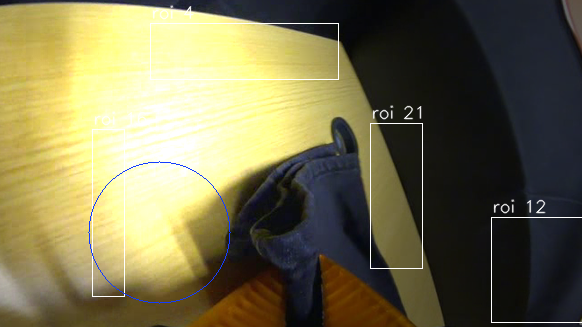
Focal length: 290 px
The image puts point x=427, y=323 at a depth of 36.4 cm.
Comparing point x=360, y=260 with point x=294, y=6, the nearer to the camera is point x=360, y=260.
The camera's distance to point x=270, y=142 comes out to 19.6 cm.
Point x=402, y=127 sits 38.8 cm from the camera.
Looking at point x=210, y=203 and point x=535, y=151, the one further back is point x=535, y=151.
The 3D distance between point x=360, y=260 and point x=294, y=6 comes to 42.0 cm.
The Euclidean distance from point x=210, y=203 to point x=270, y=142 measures 7.2 cm.
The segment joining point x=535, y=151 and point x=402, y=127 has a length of 19.7 cm.
